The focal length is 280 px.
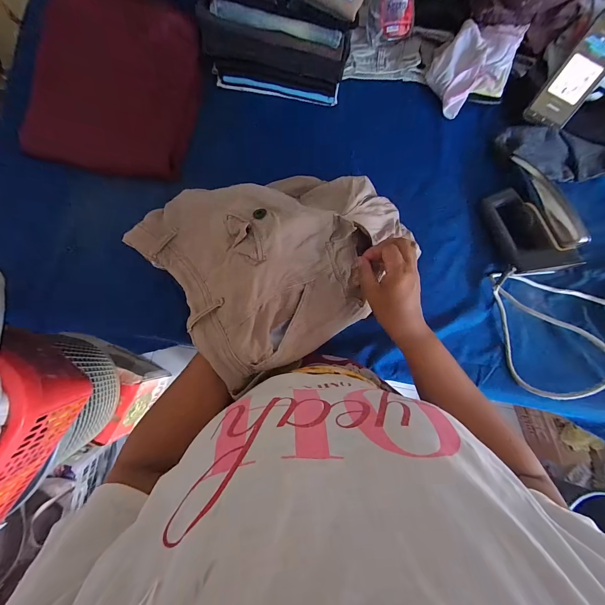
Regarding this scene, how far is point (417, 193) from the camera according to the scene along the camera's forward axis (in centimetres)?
54.0

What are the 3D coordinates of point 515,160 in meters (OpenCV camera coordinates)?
(0.402, -0.267, 0.530)

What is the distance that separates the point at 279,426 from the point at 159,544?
0.09 meters

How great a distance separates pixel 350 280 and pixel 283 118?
0.40m

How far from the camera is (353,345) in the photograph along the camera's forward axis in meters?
0.45

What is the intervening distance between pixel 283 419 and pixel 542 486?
11.66 inches

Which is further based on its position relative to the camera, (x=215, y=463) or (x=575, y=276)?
(x=575, y=276)

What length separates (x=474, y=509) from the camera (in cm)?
15.9

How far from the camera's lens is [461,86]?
532mm

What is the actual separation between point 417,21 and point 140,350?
860 mm

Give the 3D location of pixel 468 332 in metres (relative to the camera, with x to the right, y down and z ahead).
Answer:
(0.296, 0.053, 0.504)

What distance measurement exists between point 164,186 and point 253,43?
0.29 m

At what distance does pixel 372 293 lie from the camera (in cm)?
35.2

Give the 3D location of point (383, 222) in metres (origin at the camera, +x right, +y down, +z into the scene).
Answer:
(0.136, -0.135, 0.474)

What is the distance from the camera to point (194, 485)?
0.575 feet

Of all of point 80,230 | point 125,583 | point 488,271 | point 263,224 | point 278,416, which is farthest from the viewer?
point 488,271

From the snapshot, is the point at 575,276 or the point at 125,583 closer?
the point at 125,583

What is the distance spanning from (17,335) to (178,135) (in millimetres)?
488

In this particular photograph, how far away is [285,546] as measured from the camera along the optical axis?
5.38 inches

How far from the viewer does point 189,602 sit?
12.5 centimetres

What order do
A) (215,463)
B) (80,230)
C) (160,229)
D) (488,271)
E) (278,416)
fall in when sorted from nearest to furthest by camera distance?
(215,463), (278,416), (160,229), (80,230), (488,271)

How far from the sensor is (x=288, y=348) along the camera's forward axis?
34.1 cm
